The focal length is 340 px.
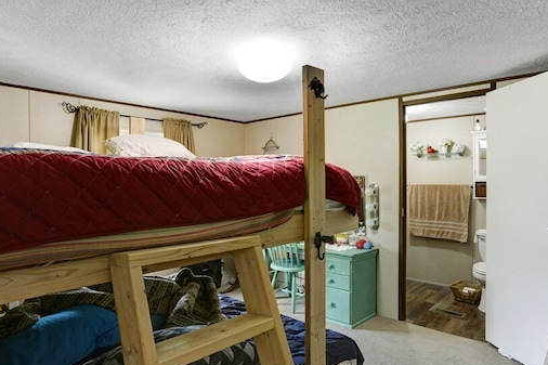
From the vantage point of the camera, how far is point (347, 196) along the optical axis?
1.85m

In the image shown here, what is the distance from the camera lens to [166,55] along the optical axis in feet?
7.71

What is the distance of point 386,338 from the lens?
3128 mm

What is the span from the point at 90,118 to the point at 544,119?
387 cm

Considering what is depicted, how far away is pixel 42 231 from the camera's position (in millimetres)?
865

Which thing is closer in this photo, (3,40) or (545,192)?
(3,40)

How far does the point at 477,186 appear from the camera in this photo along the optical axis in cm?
436

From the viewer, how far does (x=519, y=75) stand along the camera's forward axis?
113 inches

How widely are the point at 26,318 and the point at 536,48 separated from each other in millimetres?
3325

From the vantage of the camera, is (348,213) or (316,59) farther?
(316,59)

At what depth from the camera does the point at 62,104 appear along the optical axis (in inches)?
127

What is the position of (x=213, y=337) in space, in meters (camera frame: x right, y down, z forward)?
(-0.20, 0.51, 1.10)

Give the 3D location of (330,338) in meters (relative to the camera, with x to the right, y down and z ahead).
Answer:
(0.38, 1.03, 2.22)

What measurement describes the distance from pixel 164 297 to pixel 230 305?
0.63 m

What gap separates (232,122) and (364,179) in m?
2.11

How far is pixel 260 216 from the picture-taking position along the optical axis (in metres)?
1.42

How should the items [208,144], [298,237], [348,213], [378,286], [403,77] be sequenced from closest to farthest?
[298,237] < [348,213] < [403,77] < [378,286] < [208,144]

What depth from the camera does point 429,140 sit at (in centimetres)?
487

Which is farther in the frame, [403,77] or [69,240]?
[403,77]

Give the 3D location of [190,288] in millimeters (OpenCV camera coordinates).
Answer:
(-523, 661, 2078)

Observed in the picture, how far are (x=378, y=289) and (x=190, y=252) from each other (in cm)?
305

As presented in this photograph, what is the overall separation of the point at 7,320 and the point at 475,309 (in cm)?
425

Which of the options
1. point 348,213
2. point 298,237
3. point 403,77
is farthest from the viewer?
point 403,77
